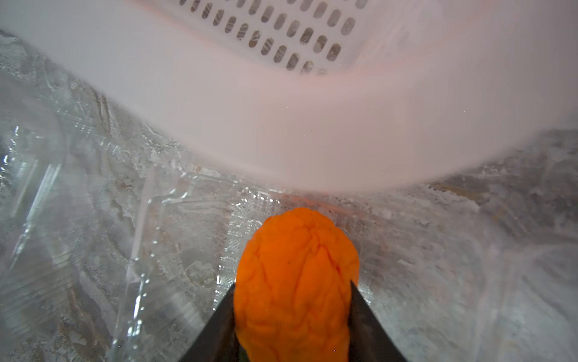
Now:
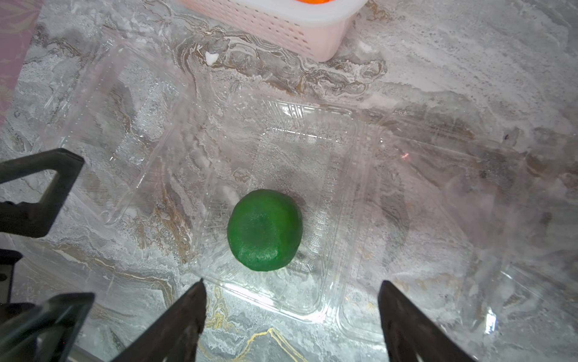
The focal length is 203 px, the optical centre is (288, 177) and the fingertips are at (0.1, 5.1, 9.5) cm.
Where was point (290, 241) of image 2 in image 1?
out of view
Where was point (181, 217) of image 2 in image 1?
[104, 341]
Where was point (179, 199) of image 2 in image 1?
[98, 310]
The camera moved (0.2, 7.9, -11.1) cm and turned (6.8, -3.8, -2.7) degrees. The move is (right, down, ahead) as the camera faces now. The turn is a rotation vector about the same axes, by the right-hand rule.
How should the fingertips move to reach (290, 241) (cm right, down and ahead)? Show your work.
In image 1: out of view, so can't triangulate
Estimated depth ≈ 17.6 cm
Right of the camera ≈ 0.2 cm
Down from the camera ≈ 5.2 cm
Offset = (right, down, depth) − fingertips = (0.2, 5.2, 17.6) − (0.1, 5.1, 9.5) = (0.1, 0.1, 8.1) cm
If I closed now, would that point be between the fingertips? no
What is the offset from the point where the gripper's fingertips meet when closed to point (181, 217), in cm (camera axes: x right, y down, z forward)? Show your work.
In image 1: (104, 341)
Lens distortion: small
Corrected for the turn = (104, 341) rotated by (-6.8, 3.8, 2.7) degrees = (101, 364)
Parallax in y = 364 − 217 = 147 px
Pixels from centre = 364 − 177 = 187 px
Depth = (focal length × move down − pixels from centre × move ahead) / parallax = (203 × 7.9 − 187 × (-11.1)) / 147 = (1603.7 − (-2075.7)) / 147 = 3679.4 / 147 = 25.0 cm
Right of the camera ≈ -13.3 cm
Down from the camera ≈ 4.6 cm
Offset = (right, down, depth) − fingertips = (-13.3, 4.6, 25.0) − (0.1, 5.1, 9.5) = (-13.4, -0.5, 15.5) cm
If I closed now, would that point be between the fingertips? no
